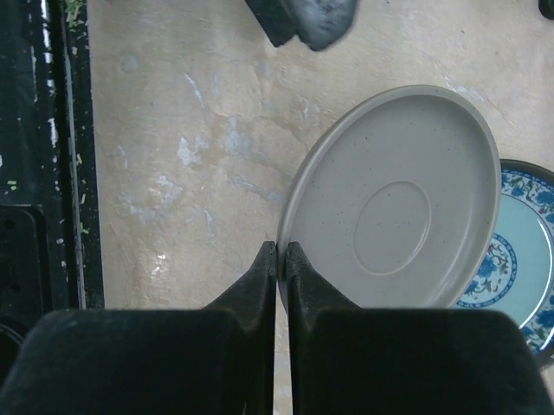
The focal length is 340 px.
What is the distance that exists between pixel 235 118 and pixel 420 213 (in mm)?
122

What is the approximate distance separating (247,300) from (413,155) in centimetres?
11.9

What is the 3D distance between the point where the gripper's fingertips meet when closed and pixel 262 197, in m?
0.073

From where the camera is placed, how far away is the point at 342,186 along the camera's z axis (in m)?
0.155

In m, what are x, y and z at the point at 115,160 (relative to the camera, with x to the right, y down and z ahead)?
(-0.104, -0.032, 0.210)

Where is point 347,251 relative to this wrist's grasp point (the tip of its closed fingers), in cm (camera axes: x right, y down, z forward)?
(3.3, 0.4, 2.0)

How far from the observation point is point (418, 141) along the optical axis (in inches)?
6.44

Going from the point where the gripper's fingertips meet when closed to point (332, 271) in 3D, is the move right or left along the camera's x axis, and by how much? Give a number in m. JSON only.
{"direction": "right", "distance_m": 0.026}

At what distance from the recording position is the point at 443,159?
17.5 centimetres

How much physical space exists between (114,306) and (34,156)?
10.6cm

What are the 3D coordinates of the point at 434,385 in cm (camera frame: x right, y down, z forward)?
(1.4, 1.5, 3.0)

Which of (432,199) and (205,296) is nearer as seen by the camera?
(432,199)

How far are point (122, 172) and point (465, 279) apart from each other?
21.8 cm

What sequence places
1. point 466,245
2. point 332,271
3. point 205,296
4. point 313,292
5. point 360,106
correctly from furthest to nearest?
point 205,296 → point 466,245 → point 332,271 → point 360,106 → point 313,292

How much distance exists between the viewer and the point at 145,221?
0.711 feet

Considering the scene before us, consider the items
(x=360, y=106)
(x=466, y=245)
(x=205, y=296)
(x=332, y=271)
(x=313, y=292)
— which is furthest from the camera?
(x=205, y=296)

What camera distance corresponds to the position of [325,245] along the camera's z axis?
0.531 feet

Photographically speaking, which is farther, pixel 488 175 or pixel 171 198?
pixel 171 198

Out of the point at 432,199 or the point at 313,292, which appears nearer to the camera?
the point at 313,292

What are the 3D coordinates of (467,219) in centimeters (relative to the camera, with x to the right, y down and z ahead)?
(10.7, 0.4, 19.6)

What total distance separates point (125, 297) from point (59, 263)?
0.047m

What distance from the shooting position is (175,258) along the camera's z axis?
221mm

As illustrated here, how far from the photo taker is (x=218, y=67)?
0.669 ft

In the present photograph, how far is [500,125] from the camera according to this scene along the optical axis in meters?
0.216

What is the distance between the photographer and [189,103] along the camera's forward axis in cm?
20.6

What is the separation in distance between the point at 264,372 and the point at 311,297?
0.030 m

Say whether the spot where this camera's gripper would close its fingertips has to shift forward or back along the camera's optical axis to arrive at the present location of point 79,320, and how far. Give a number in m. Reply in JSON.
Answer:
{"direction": "back", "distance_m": 0.115}
